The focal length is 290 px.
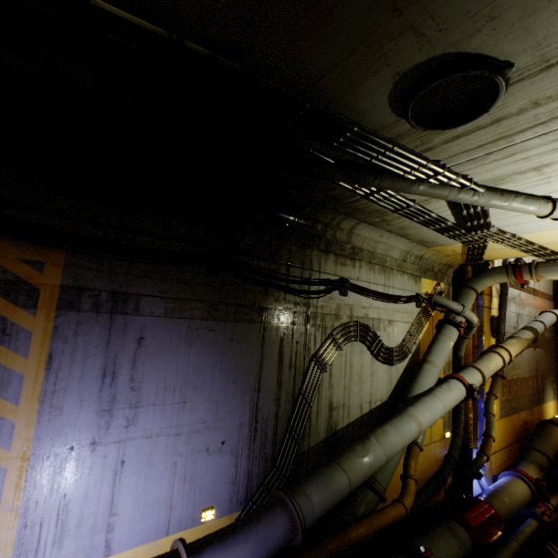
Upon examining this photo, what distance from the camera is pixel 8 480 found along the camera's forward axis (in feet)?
10.1

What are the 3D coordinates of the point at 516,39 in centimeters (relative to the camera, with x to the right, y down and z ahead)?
(173, -174, 215)

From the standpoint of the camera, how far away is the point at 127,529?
3.69m

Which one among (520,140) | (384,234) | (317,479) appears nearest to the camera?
(520,140)

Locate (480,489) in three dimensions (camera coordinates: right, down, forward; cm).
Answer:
(641, 669, 938)

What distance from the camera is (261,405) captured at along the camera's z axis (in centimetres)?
496

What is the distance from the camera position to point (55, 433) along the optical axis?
3.32 meters

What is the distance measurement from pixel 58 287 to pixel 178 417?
2327 mm

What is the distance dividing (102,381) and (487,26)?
502 cm

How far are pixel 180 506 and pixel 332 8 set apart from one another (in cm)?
574

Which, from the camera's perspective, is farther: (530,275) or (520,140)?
(530,275)

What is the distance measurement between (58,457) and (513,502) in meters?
10.8

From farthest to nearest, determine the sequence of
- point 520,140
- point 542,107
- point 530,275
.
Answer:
1. point 530,275
2. point 520,140
3. point 542,107

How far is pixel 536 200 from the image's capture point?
14.3ft

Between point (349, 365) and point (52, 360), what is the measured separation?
5152 mm

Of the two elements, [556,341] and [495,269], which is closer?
[495,269]

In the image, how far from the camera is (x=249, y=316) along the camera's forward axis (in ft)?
16.2

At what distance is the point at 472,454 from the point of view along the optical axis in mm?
8886

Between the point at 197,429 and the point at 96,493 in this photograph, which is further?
the point at 197,429

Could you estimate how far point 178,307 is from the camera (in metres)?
4.23

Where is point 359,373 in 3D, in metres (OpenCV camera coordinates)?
(1.77, 2.10, 6.47)

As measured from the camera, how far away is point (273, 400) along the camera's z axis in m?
5.10

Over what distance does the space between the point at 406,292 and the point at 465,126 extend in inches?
208
